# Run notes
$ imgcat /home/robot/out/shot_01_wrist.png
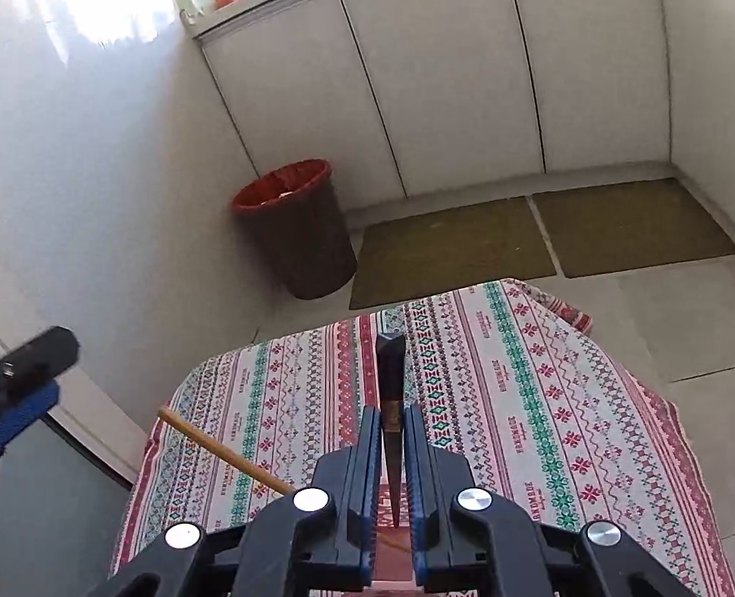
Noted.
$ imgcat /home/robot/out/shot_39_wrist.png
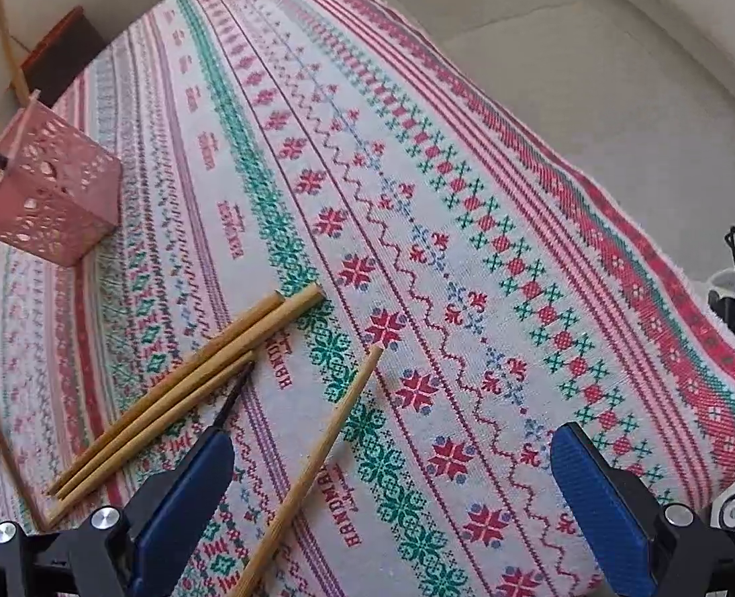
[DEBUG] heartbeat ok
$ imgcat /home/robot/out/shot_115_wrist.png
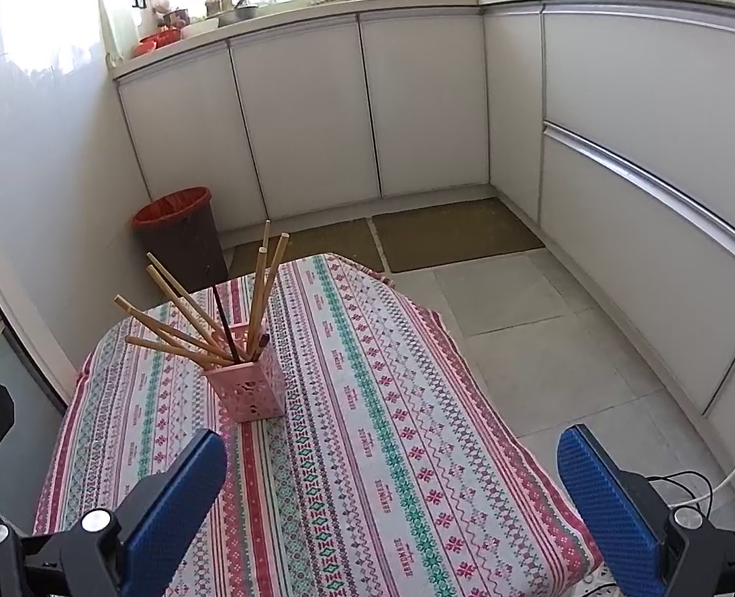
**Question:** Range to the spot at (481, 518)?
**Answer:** 0.344 m

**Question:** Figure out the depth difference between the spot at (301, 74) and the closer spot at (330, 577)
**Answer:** 0.824 m

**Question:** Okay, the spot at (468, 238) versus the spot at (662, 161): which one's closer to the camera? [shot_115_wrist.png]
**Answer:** the spot at (662, 161)

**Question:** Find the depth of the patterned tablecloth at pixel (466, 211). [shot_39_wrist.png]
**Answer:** 0.166 m

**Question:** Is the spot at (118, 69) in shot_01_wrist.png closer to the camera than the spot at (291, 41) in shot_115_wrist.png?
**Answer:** yes

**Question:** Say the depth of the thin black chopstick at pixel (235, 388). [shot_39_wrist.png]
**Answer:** 0.175 m

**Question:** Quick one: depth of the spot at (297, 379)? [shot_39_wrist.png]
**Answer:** 0.170 m

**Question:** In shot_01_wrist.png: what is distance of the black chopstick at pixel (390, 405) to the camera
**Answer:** 0.115 m

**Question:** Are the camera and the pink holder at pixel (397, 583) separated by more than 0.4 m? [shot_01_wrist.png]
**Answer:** no

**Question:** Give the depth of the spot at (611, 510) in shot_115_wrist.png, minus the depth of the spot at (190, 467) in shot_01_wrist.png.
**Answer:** -0.366 m

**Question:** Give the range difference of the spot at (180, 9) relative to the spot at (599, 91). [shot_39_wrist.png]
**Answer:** -0.097 m

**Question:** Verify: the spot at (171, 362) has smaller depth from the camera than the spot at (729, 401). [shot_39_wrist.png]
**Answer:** no

